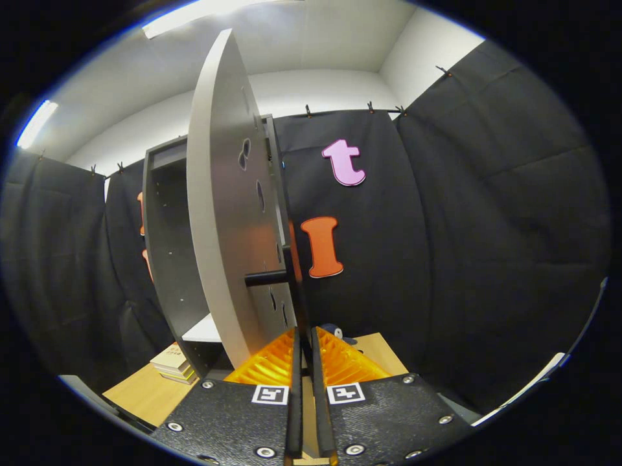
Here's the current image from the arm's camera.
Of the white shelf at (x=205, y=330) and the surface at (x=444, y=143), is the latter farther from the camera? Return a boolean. true
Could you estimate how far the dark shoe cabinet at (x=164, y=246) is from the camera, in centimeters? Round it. I'd say 49 centimeters.
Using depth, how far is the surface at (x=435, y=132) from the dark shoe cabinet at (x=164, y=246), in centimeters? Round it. About 126 centimeters, straight-line.
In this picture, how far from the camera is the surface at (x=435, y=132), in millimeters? Somewhere near 825 millimeters.
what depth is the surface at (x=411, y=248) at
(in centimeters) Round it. It's 92 centimeters away.
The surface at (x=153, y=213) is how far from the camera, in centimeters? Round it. Its depth is about 46 centimeters.
